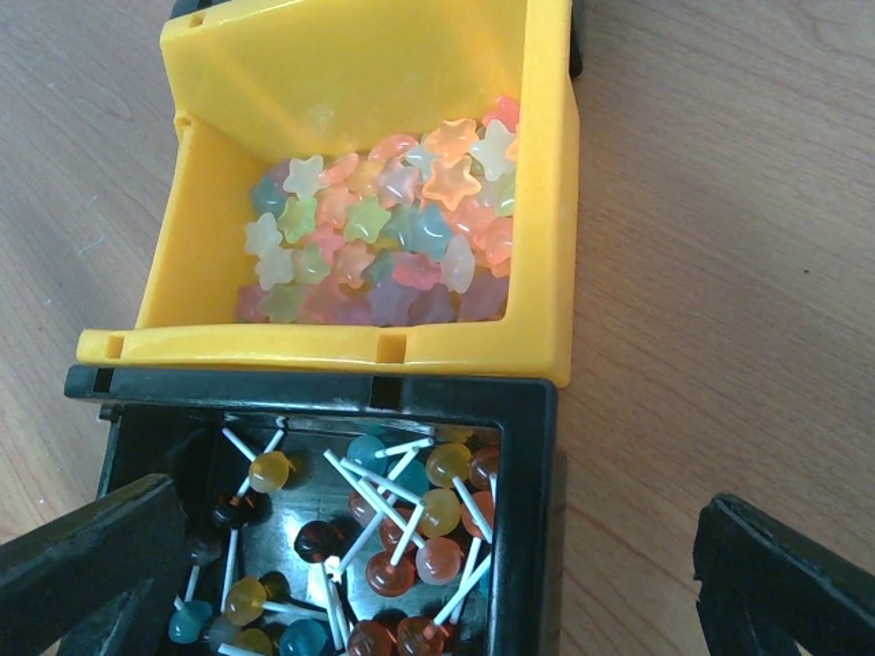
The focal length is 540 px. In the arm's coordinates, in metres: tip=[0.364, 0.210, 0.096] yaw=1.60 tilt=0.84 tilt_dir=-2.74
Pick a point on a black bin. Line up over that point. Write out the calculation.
Black bin: pixel (529, 465)
Spot straight below the gripper: (545, 513)
Offset right in the image: about 0.014 m, after correcting for the viewing angle (in raw pixels, the point is left of the landing spot)
Offset up in the image: about 0.009 m
Image right, in the arm's axes = (cos(yaw), sin(yaw)) = (cos(1.60), sin(1.60)) = (-0.029, 1.000)
Image up, in the arm's axes = (-sin(yaw), cos(yaw)) = (-1.000, -0.029)
Move = offset right * image right + offset up * image up = 0.014 * (-0.029, 1.000) + 0.009 * (-1.000, -0.029) = (-0.009, 0.014) m
New position = tip + move = (0.364, 0.210) + (-0.009, 0.014) = (0.355, 0.224) m
Distance to move = sqrt((-0.009)^2 + 0.014^2) = 0.017 m
Already lined up (within 0.02 m)? 0.017 < 0.02, so yes
